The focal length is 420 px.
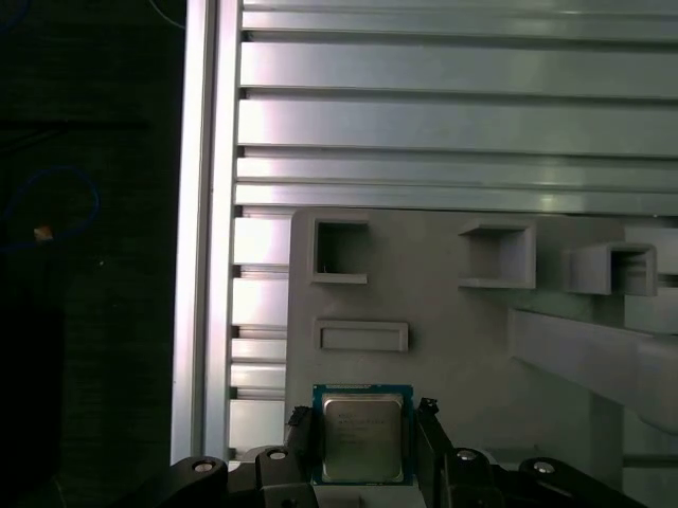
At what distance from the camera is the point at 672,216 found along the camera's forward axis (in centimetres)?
28.0

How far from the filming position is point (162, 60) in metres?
1.141

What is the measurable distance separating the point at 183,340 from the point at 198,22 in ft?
0.701

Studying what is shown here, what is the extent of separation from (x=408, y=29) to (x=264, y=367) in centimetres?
24.7

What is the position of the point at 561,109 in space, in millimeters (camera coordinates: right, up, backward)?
(151, 102, -281)

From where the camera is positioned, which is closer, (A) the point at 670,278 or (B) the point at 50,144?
(A) the point at 670,278

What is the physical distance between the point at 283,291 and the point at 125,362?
40.56 inches

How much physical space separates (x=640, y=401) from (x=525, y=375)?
13.0 centimetres

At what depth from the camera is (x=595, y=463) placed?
0.267 metres

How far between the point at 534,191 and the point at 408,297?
112mm

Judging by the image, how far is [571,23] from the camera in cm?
28.2

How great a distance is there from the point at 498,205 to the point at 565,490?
20.9 cm

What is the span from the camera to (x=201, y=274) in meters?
0.279

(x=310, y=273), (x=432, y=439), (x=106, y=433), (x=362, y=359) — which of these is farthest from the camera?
(x=106, y=433)

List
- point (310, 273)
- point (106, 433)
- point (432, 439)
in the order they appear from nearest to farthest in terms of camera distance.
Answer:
point (432, 439), point (310, 273), point (106, 433)

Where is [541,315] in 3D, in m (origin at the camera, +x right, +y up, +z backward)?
(0.113, -0.031, -0.232)

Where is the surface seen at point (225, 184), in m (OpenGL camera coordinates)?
(-0.075, 0.050, -0.279)

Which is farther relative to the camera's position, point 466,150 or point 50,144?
point 50,144

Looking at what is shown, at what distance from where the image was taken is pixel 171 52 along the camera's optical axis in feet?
3.743

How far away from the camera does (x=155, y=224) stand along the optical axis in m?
1.132

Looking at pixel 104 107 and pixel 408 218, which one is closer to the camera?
pixel 408 218

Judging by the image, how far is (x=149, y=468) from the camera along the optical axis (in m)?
1.111

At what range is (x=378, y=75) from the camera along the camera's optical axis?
28.1 centimetres
